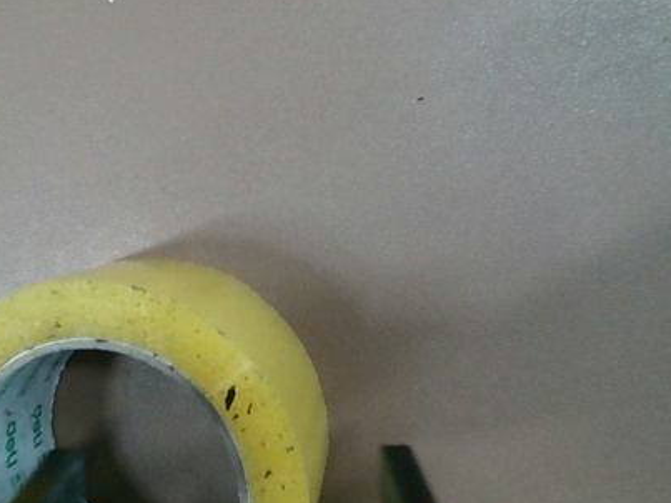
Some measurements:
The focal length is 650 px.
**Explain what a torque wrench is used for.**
A torque wrench is used to tighten bolts or nuts to a specific torque.

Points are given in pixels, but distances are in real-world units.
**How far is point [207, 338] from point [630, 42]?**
~141 mm

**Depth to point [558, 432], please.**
Approximately 197 mm.

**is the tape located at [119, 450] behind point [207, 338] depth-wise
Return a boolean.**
True

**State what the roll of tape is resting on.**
The roll of tape is on a plain greyish-brown surface.

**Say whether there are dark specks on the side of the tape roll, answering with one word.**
Yes

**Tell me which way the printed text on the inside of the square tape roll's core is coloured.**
The roll is round; its text is green.

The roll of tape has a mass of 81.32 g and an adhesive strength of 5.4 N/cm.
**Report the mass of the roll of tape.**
The roll of tape has a mass of 81.32 g.

